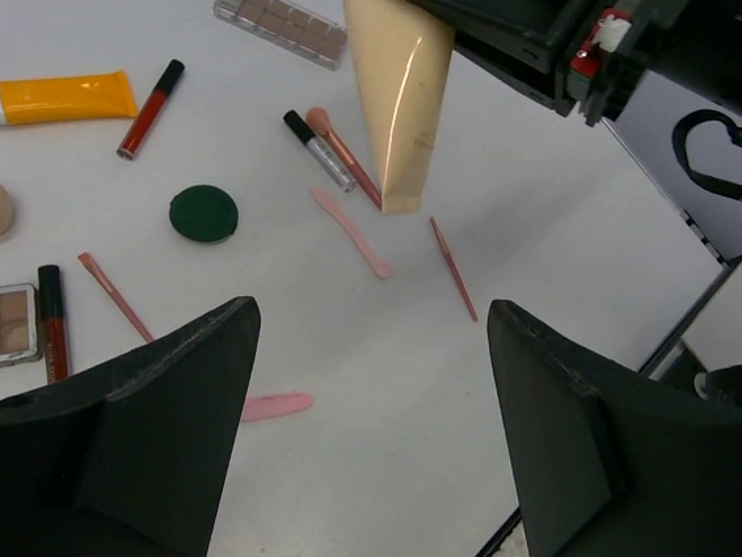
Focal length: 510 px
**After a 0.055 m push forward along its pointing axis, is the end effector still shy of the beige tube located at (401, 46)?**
Yes

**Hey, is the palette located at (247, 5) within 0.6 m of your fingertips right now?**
Yes

